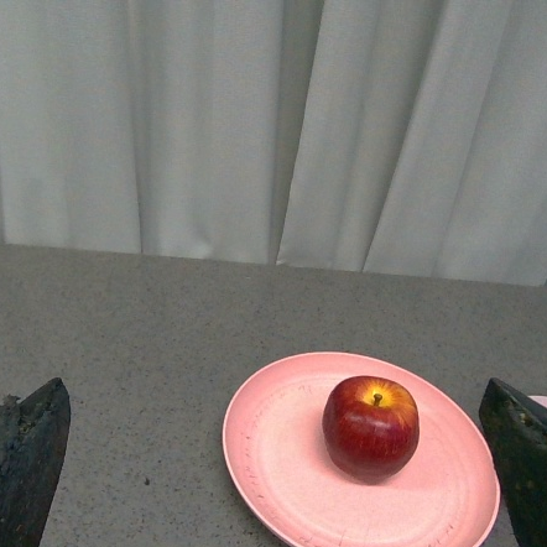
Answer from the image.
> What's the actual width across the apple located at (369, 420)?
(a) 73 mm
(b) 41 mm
(a) 73 mm
